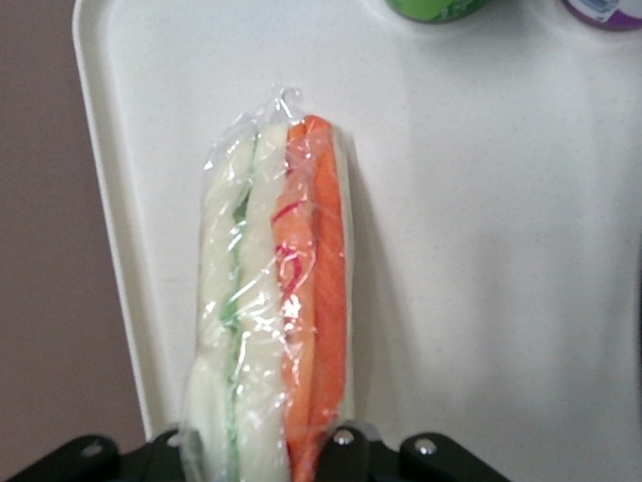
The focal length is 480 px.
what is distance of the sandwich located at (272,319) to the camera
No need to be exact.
About 0.12 m.
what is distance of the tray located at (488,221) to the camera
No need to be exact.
About 0.18 m.
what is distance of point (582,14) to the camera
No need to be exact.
About 0.16 m.
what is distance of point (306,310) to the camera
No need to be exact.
About 0.13 m.
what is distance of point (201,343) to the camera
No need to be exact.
About 0.13 m.
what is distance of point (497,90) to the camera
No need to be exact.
About 0.18 m.
